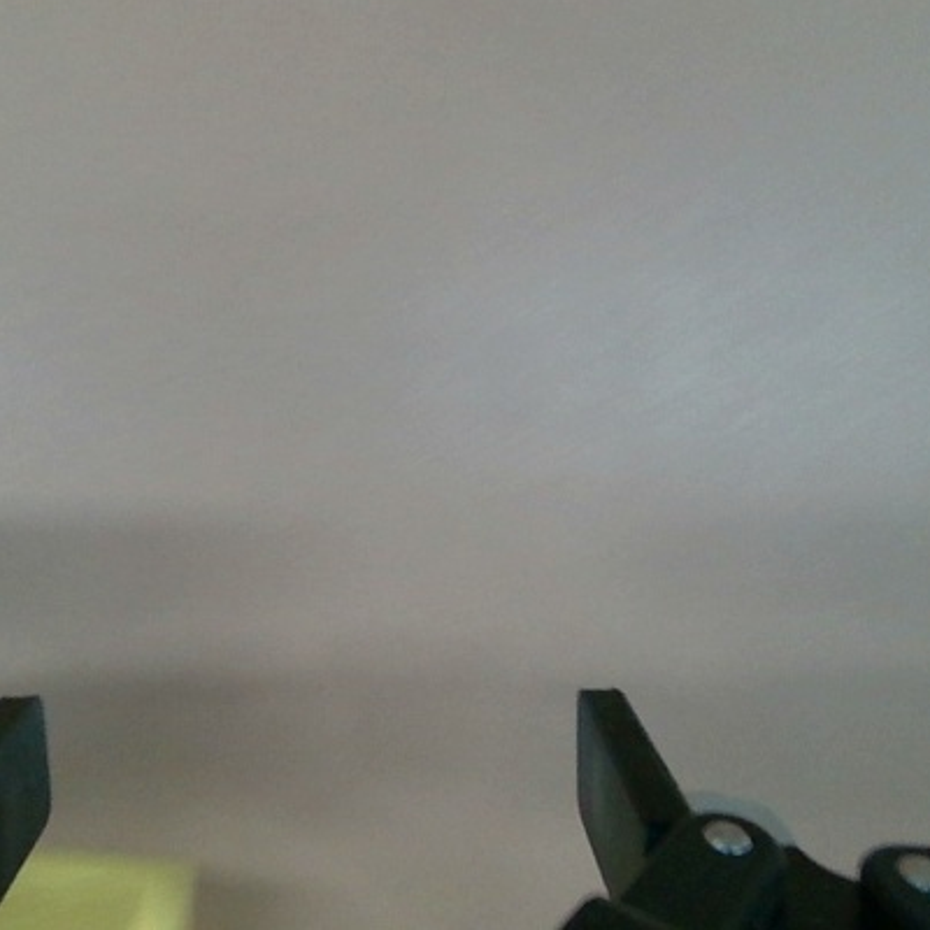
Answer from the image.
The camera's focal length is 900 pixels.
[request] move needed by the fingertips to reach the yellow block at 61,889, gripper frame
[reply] 8.0 cm left, then 10.1 cm down, then 8.6 cm forward
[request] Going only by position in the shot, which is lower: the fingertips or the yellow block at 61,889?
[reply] the yellow block at 61,889
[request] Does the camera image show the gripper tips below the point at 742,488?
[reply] yes
